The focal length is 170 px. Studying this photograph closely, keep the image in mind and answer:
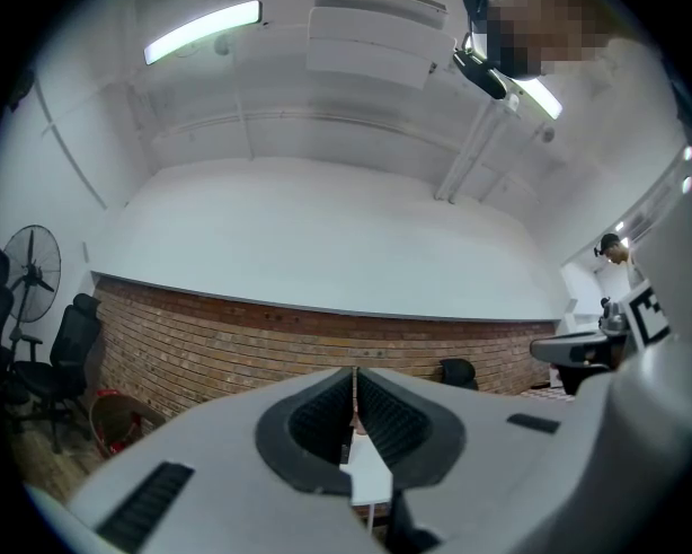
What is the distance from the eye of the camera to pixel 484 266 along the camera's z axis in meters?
1.25

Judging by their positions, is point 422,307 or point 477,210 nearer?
point 422,307

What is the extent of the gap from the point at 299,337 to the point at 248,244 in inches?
28.48

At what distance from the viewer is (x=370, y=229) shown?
4.158 feet

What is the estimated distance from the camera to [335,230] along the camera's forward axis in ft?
4.00

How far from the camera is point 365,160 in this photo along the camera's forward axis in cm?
167.0

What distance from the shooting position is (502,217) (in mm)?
1768

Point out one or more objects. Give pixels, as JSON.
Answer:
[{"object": "table", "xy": [369, 474]}]

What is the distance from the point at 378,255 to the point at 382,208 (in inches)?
21.07

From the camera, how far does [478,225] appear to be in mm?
1543

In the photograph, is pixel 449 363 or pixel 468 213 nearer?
pixel 449 363

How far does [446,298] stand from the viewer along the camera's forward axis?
105.7cm

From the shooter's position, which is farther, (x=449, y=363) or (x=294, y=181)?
(x=294, y=181)

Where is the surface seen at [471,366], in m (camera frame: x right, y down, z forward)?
(0.825, 0.585, 0.874)

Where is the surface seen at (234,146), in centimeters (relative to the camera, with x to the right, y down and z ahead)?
(-129.9, -152.9, 150.0)

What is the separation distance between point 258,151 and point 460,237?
2356mm

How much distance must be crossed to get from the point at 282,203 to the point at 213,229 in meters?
0.59

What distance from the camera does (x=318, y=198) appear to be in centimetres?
138.1
